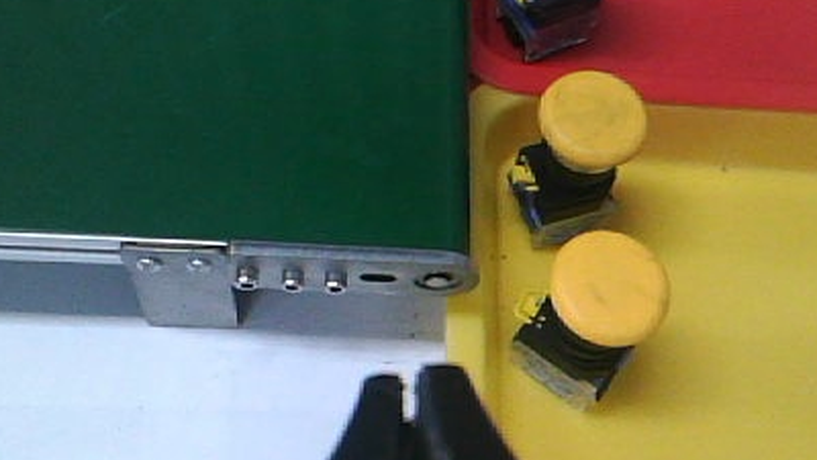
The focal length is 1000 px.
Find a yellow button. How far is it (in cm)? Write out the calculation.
Pixel: (607, 281)
Edges: (550, 289), (668, 289)
Span in pixels = 668 − 550 = 118 px
Real span ≈ 3.6 cm
Distance = focal length × real span ÷ span in pixels = 1000 × 3.6 ÷ 118 = 30.5 cm
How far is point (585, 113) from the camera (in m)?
0.341
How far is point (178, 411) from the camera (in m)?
0.360
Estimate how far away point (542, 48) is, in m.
0.428
